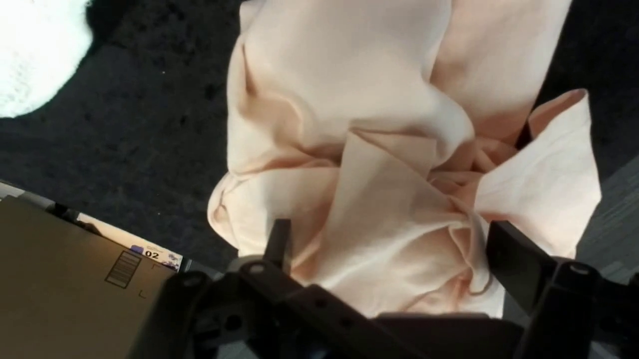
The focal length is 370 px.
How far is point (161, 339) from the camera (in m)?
0.084
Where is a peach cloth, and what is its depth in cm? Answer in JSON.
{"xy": [379, 175], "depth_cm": 15.8}
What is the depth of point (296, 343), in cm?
9.4
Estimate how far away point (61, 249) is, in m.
0.633
